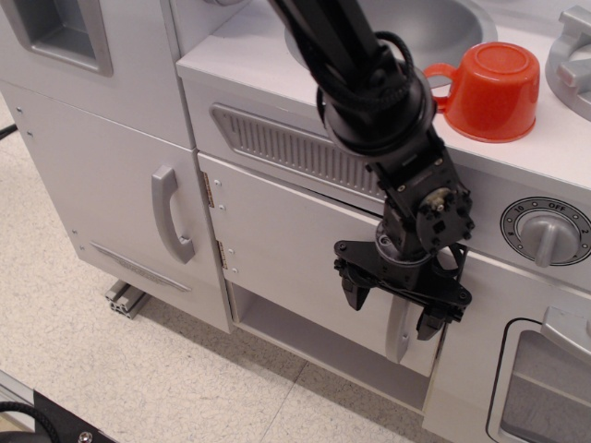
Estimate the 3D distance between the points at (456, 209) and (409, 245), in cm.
3.9
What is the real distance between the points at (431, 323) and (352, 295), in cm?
6.4
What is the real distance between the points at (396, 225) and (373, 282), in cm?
9.4
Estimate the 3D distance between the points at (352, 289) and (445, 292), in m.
0.071
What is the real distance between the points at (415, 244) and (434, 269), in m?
0.068
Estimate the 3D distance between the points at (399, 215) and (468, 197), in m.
0.044
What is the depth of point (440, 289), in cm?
39.1
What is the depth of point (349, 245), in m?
0.416
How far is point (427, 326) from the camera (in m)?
0.412
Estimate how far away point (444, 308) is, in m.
0.397
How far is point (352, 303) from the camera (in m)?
0.449
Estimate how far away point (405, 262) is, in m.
0.353
